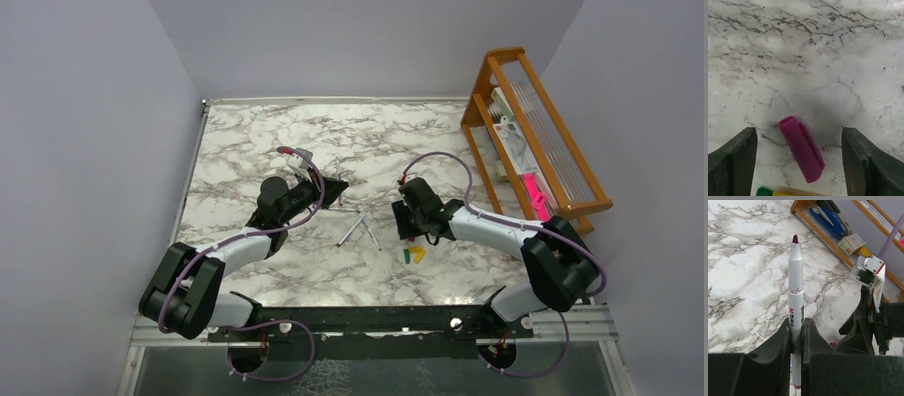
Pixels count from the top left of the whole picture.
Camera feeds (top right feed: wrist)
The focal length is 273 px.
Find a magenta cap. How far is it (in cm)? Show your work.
Pixel: (803, 149)
Edges: (788, 117), (819, 178)
Size in the image = √((819 − 788)² + (178 − 117)²) = 68 px
True size ≈ 4.2 cm
Distance = focal length × true size / size in the image = 273 × 4.2 / 68 = 16.9 cm
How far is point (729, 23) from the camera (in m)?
0.148
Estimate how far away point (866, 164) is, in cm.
9.1
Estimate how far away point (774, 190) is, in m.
0.180
